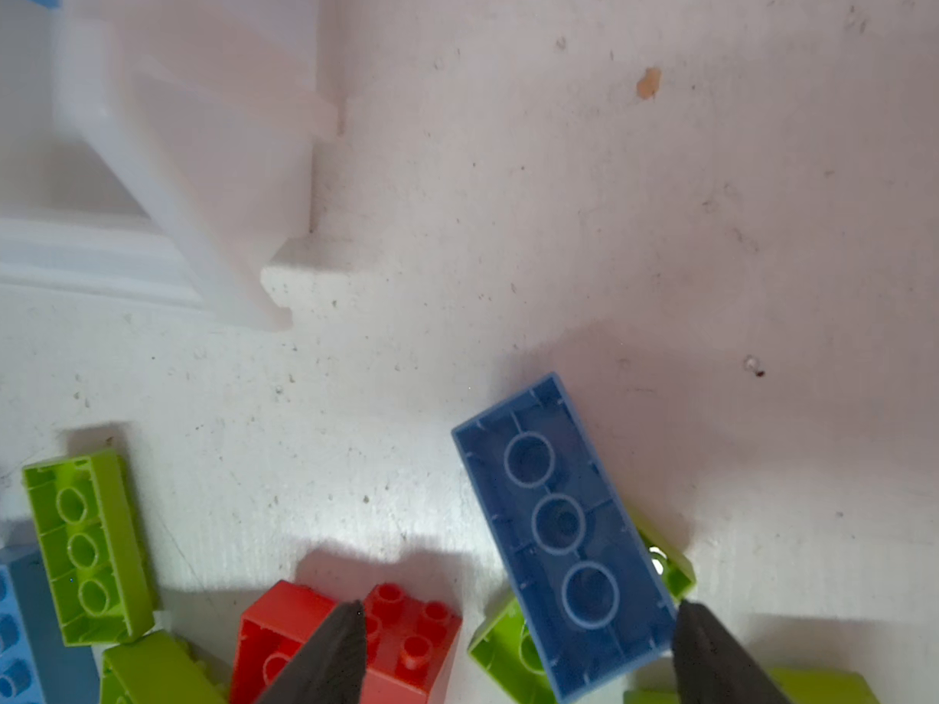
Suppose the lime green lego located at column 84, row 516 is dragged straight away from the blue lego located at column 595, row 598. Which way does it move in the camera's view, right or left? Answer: left
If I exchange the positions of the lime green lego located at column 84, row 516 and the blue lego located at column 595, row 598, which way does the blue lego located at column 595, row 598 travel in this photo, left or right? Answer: left
